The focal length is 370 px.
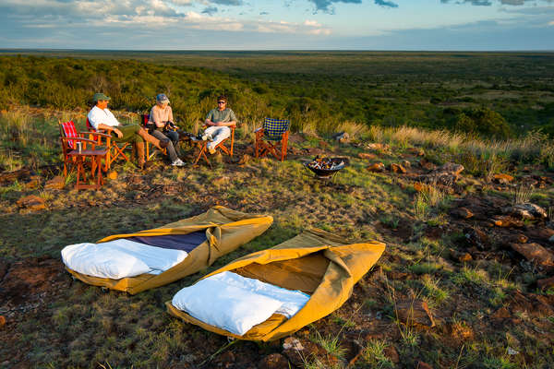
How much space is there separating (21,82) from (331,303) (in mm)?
14986

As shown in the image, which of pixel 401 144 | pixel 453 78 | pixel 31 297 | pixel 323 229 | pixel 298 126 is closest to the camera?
pixel 31 297

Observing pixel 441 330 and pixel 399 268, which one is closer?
pixel 441 330

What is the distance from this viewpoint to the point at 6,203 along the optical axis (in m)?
4.80

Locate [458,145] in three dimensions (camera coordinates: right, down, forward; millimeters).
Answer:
(4580, -991, 9336)

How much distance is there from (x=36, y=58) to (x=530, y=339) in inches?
1056

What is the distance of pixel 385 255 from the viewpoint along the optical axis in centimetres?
393

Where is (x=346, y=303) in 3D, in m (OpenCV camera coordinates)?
(0.58, 1.00, 3.09)

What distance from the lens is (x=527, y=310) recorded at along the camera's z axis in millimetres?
3045

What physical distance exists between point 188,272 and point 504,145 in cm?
881

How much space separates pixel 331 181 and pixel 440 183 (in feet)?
6.09

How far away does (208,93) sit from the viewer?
1770 centimetres

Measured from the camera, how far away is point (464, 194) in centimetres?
589

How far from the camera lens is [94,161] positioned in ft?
18.0

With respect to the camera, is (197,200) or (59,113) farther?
(59,113)

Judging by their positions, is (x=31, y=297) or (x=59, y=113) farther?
(x=59, y=113)

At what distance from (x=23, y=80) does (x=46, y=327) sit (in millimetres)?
14254

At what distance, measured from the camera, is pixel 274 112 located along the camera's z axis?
14.9 m

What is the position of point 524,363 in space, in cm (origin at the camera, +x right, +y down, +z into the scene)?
(163, 118, 243)

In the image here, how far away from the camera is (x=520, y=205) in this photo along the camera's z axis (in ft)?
16.1

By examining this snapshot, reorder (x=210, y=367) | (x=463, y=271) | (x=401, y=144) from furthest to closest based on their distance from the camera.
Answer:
(x=401, y=144) > (x=463, y=271) > (x=210, y=367)

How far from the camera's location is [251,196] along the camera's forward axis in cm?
550

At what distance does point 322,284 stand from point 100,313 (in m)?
1.73
